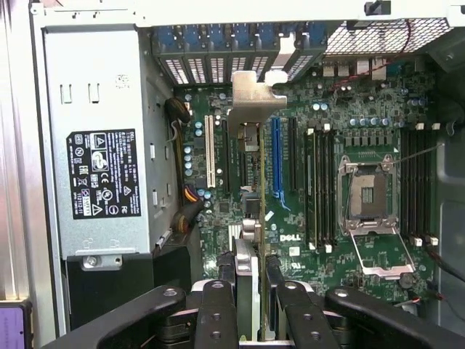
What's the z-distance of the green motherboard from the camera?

around 352mm

